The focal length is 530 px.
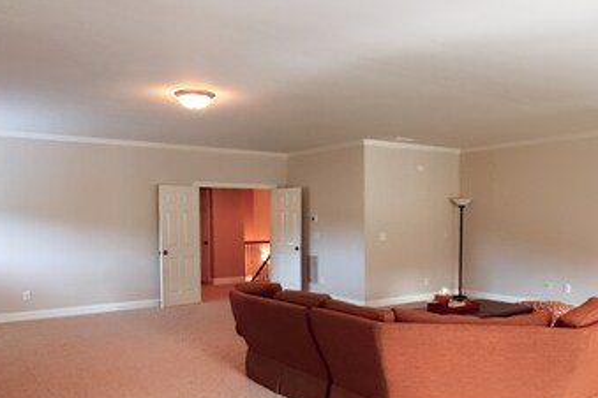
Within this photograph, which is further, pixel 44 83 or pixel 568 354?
pixel 44 83

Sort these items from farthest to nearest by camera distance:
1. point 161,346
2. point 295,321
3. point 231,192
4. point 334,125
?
point 231,192 > point 334,125 > point 161,346 > point 295,321

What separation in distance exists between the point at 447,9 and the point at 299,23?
83 centimetres

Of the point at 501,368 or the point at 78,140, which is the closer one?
the point at 501,368

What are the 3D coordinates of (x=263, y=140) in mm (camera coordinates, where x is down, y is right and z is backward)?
(-823, -499, -7860)

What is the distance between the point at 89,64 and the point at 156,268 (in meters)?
4.63

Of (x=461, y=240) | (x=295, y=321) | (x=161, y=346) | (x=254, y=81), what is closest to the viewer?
(x=295, y=321)

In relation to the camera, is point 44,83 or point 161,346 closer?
point 44,83

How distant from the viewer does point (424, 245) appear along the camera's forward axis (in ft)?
28.2

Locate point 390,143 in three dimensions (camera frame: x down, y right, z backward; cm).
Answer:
(-81, 140, -812)

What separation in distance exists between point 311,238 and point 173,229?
7.36 ft

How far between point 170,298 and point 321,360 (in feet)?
16.6

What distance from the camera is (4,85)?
15.4 ft

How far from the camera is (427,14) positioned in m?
3.04

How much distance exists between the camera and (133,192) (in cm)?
801

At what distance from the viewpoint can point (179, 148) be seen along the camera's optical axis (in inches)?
331

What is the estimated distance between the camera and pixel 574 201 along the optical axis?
7.34 m

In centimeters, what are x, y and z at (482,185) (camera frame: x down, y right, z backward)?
(-19, 301, -866)

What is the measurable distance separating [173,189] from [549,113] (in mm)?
5293

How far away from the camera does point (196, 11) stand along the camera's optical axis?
3049 mm

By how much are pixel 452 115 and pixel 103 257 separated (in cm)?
519

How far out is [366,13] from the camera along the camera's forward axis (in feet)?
9.93

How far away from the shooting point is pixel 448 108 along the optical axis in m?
5.63
